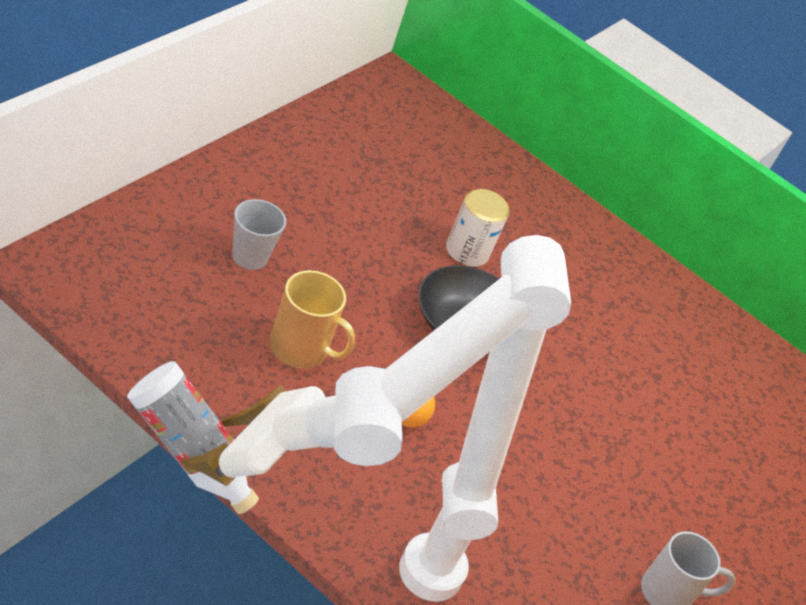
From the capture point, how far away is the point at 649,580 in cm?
175.7

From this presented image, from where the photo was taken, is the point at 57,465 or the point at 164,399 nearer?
the point at 164,399

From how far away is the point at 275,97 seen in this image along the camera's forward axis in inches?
87.89

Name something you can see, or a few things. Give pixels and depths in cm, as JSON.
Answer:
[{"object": "mug", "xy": [678, 584], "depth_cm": 171.2}, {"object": "bottle", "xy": [187, 428], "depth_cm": 145.7}]

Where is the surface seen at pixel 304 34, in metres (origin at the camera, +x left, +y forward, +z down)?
(0.164, 2.174, -0.445)

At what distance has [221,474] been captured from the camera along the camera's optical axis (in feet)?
4.49

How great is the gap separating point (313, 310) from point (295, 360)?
86 mm

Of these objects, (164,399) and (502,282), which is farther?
(164,399)

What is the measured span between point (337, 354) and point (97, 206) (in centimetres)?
44.5

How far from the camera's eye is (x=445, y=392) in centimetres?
192.1

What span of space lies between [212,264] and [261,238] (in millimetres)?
99

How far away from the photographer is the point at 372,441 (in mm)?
1230

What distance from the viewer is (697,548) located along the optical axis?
176.0 centimetres

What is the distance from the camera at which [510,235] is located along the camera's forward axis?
2205mm

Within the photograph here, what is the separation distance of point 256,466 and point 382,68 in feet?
4.13

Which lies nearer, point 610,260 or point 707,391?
point 707,391

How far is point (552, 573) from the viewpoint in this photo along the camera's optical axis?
1753mm

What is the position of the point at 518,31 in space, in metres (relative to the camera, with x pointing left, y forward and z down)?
(-0.200, 2.275, -0.470)
